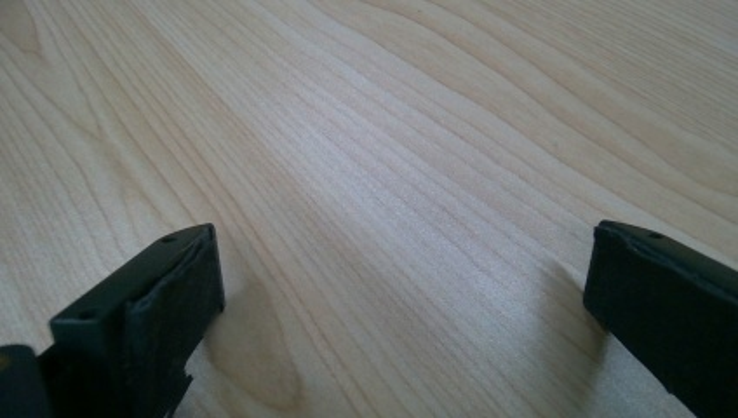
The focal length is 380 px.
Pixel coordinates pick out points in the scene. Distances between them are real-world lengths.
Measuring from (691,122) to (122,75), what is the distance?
0.627 ft

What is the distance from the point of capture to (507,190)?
0.110m

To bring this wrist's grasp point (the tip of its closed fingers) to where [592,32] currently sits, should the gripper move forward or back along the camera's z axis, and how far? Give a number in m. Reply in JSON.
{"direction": "forward", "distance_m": 0.029}

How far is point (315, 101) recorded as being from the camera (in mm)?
124

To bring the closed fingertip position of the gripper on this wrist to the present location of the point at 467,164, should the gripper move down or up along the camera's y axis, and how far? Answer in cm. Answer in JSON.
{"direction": "up", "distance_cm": 2.2}

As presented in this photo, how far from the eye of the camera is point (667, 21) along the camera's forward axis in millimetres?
144

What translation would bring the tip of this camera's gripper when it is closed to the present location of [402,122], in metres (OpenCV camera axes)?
(0.002, -0.036, 0.008)

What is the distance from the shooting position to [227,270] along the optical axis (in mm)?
98

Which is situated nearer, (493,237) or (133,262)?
(133,262)

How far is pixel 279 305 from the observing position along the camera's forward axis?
9.4 centimetres

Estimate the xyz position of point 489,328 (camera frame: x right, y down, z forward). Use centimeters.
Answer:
(3.0, 2.9, 9.2)

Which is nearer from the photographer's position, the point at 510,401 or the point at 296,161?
the point at 510,401

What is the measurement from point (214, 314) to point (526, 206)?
87 mm

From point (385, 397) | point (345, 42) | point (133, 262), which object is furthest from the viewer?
point (345, 42)

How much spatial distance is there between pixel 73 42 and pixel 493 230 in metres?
0.160

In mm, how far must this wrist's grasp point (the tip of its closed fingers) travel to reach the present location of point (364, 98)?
48

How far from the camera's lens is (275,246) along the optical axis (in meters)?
0.101

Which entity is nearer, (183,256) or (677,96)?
(183,256)

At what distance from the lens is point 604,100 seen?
0.413 ft

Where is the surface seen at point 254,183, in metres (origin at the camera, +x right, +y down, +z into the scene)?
(-0.033, -0.008, 0.110)

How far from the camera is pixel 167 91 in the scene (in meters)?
0.126

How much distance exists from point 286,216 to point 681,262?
87mm

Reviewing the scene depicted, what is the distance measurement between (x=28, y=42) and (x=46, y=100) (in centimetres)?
3.2

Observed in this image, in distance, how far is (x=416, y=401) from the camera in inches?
3.34

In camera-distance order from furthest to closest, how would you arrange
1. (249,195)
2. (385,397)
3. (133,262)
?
1. (249,195)
2. (385,397)
3. (133,262)

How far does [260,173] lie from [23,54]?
10.3 cm

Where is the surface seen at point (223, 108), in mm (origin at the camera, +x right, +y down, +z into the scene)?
(-47, -33, 123)
